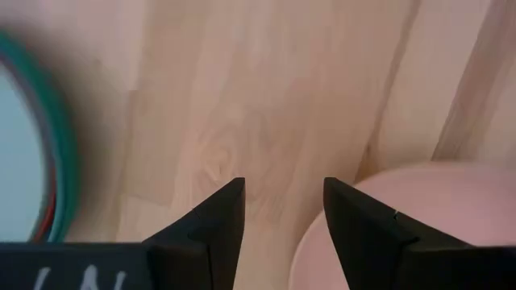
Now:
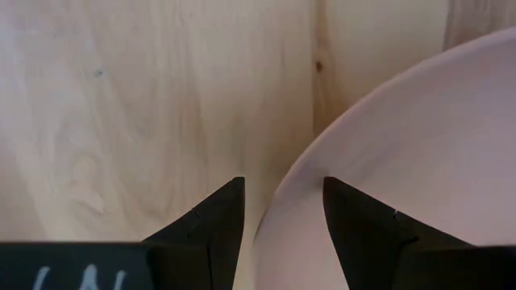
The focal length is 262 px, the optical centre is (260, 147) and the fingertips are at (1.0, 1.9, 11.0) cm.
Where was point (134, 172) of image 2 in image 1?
[247, 166]
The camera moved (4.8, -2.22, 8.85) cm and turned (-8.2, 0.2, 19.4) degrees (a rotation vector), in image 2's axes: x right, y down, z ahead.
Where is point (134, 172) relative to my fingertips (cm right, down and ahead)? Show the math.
Same point in image 1: (247, 166)
Lens distortion: small
Corrected for the turn = (247, 166) rotated by (8.2, -0.2, -19.4) degrees = (247, 133)
Parallax in x = 247 - 134 = 113 px
Pixels from centre = 247 - 260 = -13 px
Depth = (focal length · move right - pixels from centre · move ahead) / parallax = (262 · 4.8 - (-13) · 8.85) / 113 = (1257.6 - (-115.05)) / 113 = 1372.65 / 113 = 12.1 cm
Right of the camera = (x - centre x) · depth / focal length = (134 - 260) · 12.1 / 262 = -5.8 cm
Down from the camera = (y - centre y) · depth / focal length = (172 - 147) · 12.1 / 262 = 1.2 cm
Offset = (right, down, depth) - fingertips = (-5.8, 1.2, 12.1) - (1.0, 1.9, 11.0) = (-6.8, -0.7, 1.1) cm
Between the fingers? no
